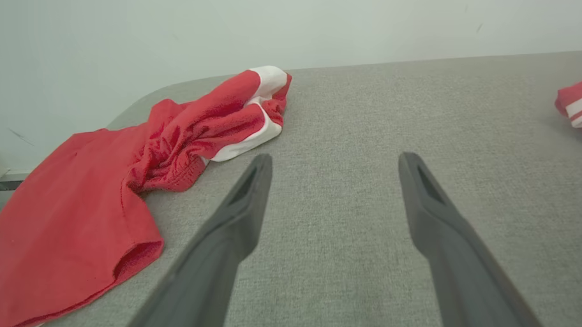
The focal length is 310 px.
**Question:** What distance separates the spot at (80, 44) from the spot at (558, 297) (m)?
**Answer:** Roughly 0.817 metres in a straight line.

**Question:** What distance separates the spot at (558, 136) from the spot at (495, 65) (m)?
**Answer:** Roughly 0.171 metres in a straight line.

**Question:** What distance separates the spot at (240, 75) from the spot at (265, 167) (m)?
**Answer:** Roughly 0.222 metres in a straight line.

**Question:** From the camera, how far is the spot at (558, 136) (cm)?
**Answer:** Roughly 24.0 centimetres from the viewpoint.

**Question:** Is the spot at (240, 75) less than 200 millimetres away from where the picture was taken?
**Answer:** no

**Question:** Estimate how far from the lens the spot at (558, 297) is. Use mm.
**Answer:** The spot at (558, 297) sits about 158 millimetres away.

